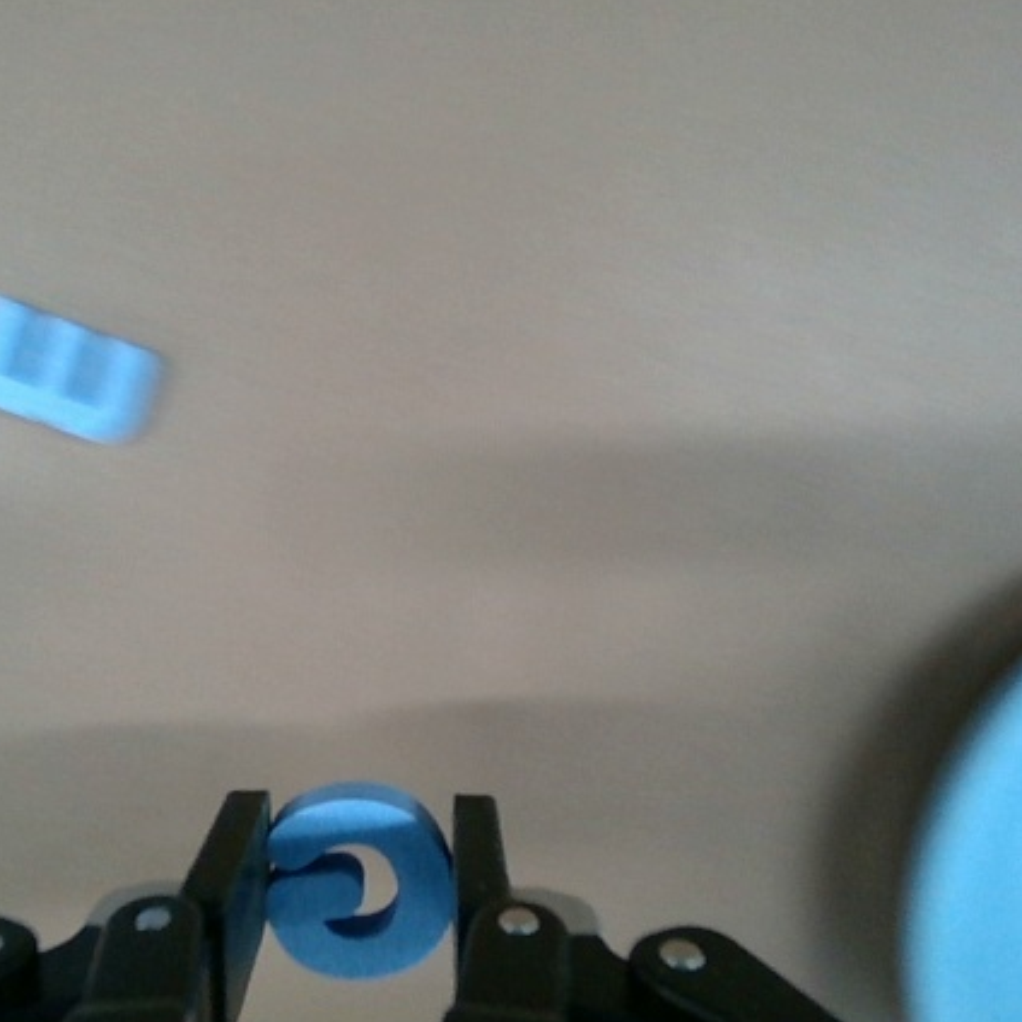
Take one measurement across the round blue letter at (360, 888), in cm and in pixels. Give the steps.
True span ≈ 3.1 cm
Endpoints: (360, 784), (360, 979)
Span in the image = 979 - 784 = 195 px
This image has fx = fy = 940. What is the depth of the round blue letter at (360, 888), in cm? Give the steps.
Depth = focal length * true span / span in the image = 940 * 3.1 / 195 = 14.9 cm
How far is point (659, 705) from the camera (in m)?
0.236
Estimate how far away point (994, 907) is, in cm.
23.5
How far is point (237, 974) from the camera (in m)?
0.134
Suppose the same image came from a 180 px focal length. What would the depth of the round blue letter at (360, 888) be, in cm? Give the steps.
Depth = focal length * true span / span in the image = 180 * 3.1 / 195 = 2.9 cm
